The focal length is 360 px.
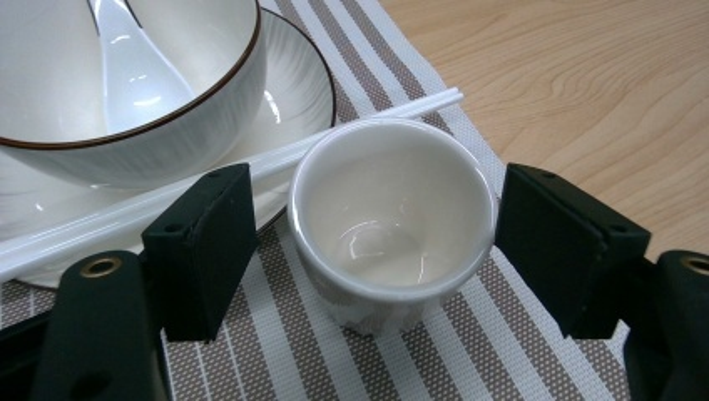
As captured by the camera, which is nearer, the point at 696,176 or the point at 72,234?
the point at 72,234

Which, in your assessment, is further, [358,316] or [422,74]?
[422,74]

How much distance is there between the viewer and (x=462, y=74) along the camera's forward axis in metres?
0.237

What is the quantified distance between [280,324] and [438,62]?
0.627ft

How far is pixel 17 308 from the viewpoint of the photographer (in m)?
0.160

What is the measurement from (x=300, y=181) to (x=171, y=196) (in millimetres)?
73

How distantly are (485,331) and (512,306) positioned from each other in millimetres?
18

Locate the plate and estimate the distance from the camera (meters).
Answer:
(291, 92), 0.209 meters

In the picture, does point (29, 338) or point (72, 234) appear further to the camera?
point (72, 234)

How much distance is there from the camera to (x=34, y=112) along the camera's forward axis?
157mm

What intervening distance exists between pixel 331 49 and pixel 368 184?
0.149 m

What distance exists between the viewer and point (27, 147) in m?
0.113

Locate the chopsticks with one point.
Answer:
(251, 167)

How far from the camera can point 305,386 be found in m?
0.147

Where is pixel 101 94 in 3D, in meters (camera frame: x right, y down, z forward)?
(-0.120, -0.051, 0.171)

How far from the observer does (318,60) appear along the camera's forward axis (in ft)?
0.639

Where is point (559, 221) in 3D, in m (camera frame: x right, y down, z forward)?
(0.046, 0.005, 0.081)

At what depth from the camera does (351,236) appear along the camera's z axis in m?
0.153

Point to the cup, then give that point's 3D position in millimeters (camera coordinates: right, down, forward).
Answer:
(390,228), at (15, 11, 152)

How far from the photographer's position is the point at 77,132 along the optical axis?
166 mm

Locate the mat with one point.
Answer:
[469,351]
